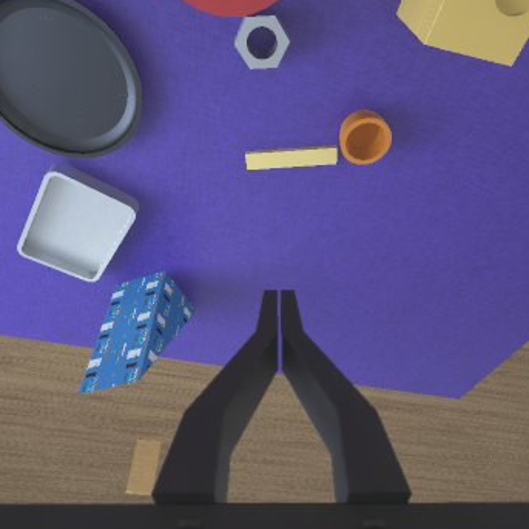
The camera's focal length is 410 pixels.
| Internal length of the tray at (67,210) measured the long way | 129 mm |
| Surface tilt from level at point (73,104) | 0 deg |
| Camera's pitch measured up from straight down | 44 deg |
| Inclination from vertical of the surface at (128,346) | 0 deg |
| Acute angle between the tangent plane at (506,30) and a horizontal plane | 0 deg |
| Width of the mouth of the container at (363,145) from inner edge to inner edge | 38 mm |
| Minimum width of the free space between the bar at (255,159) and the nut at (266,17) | 86 mm |
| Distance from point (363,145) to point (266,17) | 153 mm |
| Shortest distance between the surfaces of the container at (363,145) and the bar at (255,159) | 6 mm |
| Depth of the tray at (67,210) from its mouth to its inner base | 13 mm |
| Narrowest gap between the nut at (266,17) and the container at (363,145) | 83 mm |
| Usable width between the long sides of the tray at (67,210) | 85 mm |
